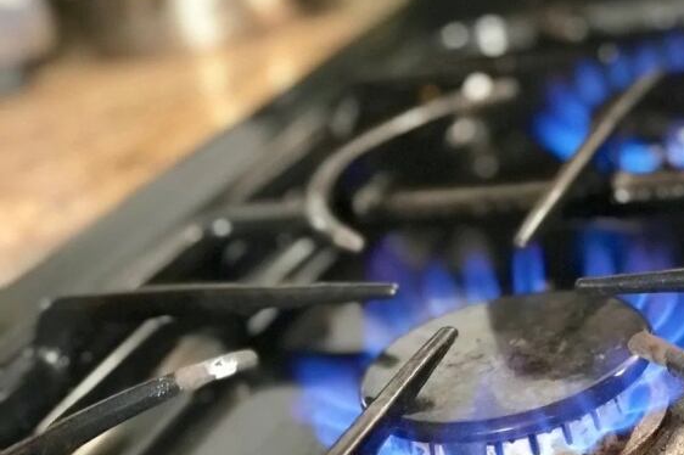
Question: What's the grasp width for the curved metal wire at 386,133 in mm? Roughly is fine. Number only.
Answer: 7

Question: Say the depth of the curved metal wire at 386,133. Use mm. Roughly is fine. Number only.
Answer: 561

